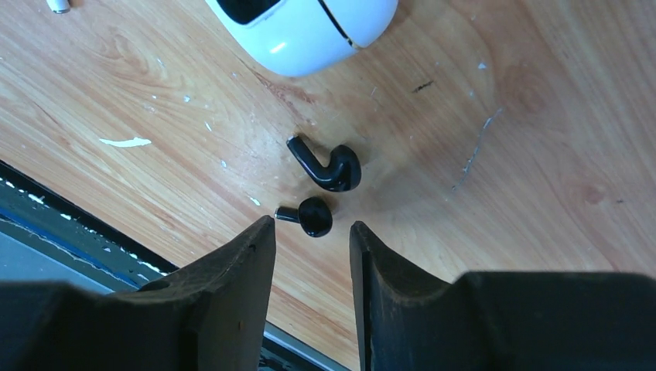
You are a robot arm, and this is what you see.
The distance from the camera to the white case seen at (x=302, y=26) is 3.0 inches.
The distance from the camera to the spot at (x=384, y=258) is 3.7 inches.
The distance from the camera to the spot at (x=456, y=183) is 5.0 inches.
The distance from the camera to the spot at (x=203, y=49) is 4.6 inches.
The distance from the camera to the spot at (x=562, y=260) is 5.5 inches.
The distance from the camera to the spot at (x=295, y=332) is 11.9 inches.
